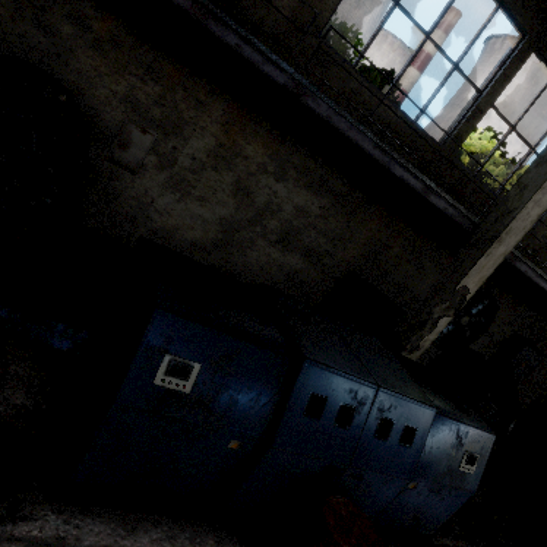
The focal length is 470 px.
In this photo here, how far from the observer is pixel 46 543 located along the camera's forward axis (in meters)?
3.44

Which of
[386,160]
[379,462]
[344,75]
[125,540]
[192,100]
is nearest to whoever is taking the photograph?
[125,540]

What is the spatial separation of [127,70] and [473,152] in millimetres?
15817

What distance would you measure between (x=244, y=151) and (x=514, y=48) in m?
5.90

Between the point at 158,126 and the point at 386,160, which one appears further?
the point at 158,126

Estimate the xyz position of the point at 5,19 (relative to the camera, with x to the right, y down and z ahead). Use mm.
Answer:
(-3806, -3597, 6735)

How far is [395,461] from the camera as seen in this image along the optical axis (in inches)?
203

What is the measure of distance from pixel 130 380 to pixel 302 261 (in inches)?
278

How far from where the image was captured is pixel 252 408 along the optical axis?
4224 millimetres

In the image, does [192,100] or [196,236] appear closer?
[192,100]

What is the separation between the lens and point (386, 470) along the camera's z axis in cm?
510

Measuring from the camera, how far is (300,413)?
4.40 m

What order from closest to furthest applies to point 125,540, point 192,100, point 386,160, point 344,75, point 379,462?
point 125,540, point 379,462, point 386,160, point 192,100, point 344,75

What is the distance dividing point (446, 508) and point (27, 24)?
895 centimetres

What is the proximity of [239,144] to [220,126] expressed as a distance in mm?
476

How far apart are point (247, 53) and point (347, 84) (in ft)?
11.8

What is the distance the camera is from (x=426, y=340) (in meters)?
8.37

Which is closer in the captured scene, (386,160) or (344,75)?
(386,160)

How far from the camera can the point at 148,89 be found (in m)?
7.75

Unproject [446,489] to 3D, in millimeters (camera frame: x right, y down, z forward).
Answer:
(2213, 2754, 5904)

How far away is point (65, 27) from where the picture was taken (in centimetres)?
700

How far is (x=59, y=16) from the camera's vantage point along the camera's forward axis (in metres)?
6.91

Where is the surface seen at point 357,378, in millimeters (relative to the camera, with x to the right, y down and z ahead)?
(857, 1065, 4736)
